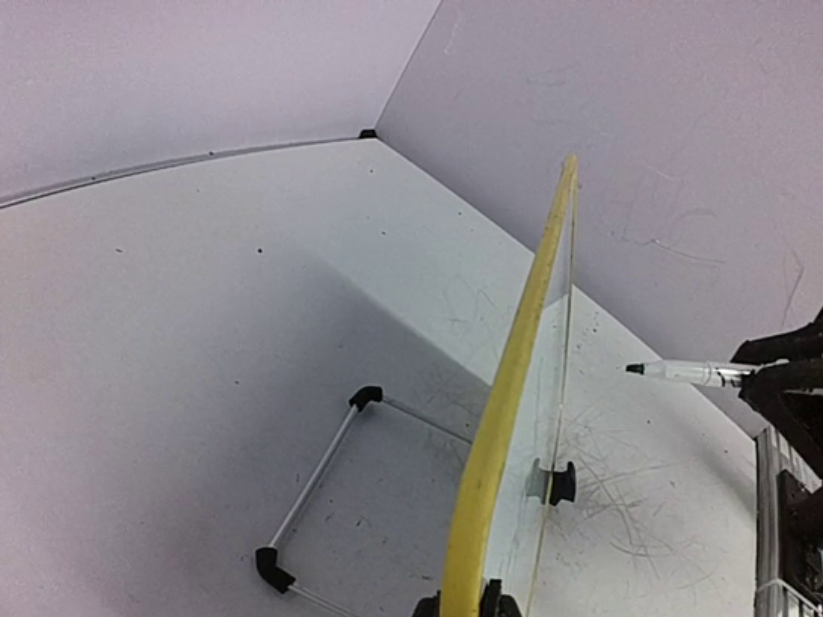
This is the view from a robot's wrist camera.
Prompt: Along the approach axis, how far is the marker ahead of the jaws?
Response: about 105 millimeters

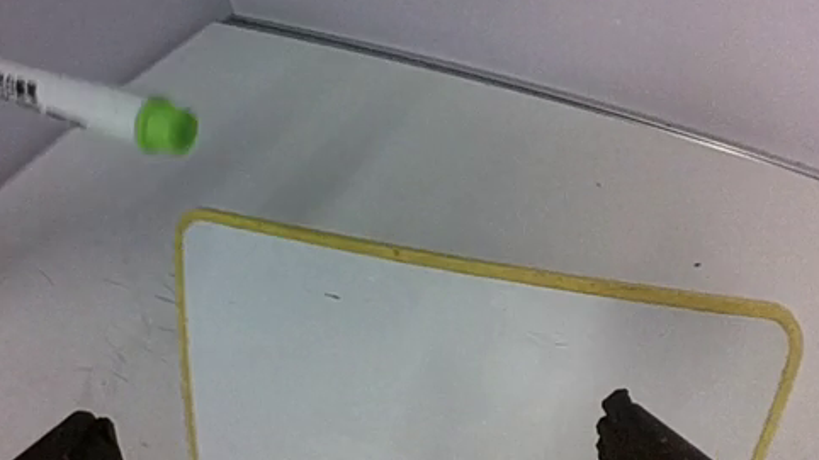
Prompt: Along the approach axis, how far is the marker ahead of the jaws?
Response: about 34 millimeters

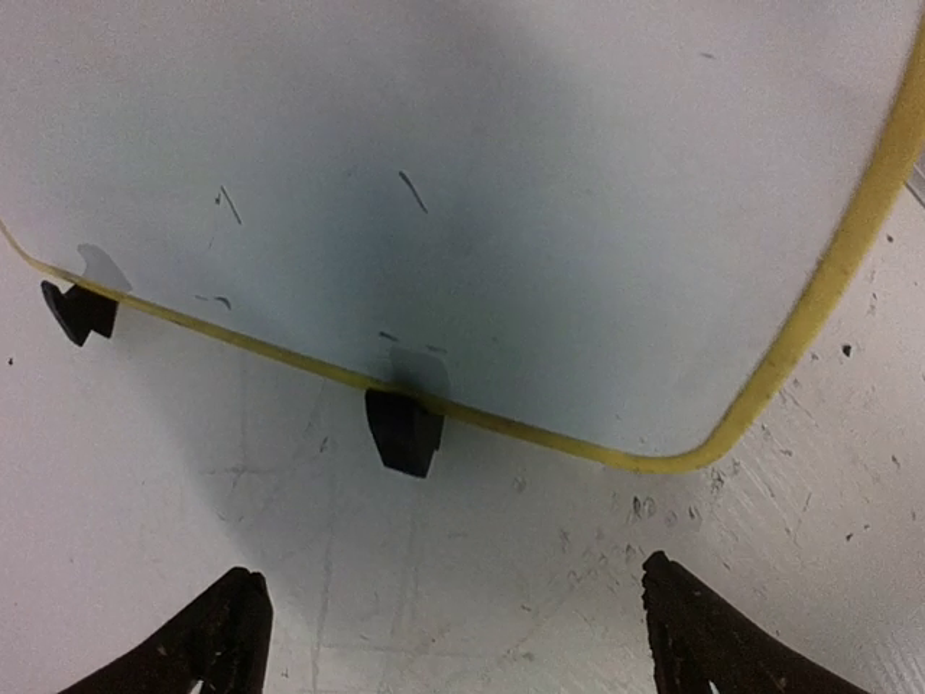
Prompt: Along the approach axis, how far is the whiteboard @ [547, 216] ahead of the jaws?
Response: about 12 millimeters

